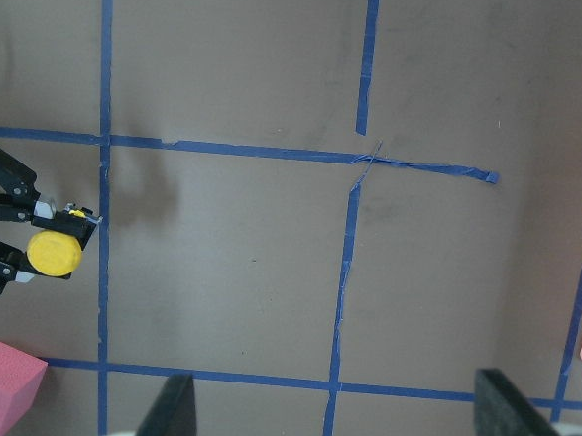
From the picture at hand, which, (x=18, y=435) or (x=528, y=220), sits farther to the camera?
(x=18, y=435)

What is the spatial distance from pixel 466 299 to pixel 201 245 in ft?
0.887

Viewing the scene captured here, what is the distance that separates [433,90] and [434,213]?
0.116 meters

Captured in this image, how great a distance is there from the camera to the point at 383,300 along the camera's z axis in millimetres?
463

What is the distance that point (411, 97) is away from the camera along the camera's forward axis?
426mm

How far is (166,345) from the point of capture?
480 millimetres

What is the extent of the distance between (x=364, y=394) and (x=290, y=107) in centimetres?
30.4

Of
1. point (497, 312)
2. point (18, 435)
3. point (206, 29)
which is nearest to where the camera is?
point (206, 29)

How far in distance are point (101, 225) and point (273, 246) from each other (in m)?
0.172

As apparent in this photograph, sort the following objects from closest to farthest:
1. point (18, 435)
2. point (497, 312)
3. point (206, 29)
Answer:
point (206, 29) → point (497, 312) → point (18, 435)

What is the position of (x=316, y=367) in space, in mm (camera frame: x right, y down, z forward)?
(27, 155, 479)

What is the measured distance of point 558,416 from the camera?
47.9cm

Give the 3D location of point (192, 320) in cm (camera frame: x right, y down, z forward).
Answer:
(-10.1, 10.5, 47.4)

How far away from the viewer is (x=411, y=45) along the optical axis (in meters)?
0.418

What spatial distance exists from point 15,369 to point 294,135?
0.361 m

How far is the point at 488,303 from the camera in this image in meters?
0.460

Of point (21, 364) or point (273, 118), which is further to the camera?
point (21, 364)

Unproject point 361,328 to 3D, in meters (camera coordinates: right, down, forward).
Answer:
(0.072, 0.113, 0.469)

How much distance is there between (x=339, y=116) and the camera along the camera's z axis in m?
0.432

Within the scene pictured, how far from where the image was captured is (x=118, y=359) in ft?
1.592

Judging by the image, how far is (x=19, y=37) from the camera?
429mm

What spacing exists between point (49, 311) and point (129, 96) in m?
0.237

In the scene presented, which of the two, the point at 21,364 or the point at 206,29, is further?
the point at 21,364
